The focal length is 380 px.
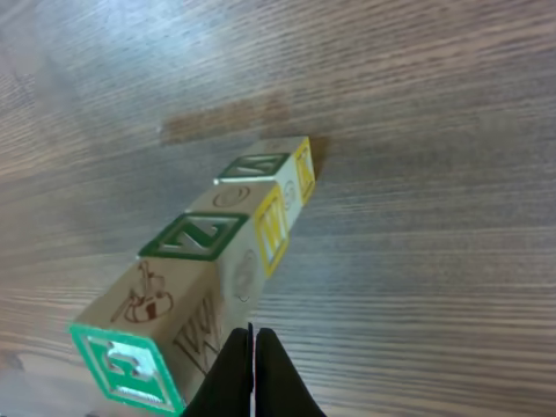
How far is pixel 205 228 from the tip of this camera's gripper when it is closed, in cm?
4.8

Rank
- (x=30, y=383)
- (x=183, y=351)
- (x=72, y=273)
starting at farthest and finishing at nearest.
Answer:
(x=30, y=383) > (x=72, y=273) > (x=183, y=351)

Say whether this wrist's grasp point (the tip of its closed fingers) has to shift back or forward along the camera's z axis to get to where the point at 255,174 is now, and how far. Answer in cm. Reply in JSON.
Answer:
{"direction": "forward", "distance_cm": 7.1}

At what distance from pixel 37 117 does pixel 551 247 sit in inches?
13.27

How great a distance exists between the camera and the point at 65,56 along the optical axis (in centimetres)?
23.5

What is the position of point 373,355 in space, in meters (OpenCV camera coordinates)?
(0.067, 0.104, 0.271)

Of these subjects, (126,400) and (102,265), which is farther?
(102,265)

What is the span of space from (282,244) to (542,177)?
0.127m

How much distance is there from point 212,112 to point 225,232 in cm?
11.8

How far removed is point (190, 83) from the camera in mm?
217

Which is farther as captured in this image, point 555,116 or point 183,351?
point 555,116

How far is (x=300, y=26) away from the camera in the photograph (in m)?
0.184

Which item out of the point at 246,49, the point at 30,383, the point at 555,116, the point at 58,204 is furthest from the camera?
the point at 30,383

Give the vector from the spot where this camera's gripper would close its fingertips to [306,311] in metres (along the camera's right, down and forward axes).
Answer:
(0.026, 0.039, 0.177)

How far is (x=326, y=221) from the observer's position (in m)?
0.231

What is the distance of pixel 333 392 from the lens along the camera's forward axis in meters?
0.305

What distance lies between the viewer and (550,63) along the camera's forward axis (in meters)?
0.161

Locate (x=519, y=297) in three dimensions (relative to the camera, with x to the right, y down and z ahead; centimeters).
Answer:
(13.3, 4.9, 21.5)

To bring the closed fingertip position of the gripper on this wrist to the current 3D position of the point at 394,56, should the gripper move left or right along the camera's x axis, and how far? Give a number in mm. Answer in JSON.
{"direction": "right", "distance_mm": 60}

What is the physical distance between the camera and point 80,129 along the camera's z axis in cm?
26.0

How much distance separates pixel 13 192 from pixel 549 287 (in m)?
0.403

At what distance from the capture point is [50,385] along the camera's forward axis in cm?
49.6

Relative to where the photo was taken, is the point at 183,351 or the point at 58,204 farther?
the point at 58,204

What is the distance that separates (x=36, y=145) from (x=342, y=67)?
243 millimetres

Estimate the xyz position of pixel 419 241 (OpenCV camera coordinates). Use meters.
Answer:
(0.080, 0.019, 0.218)

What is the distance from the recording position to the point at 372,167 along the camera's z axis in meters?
0.206

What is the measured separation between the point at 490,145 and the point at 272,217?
0.112m
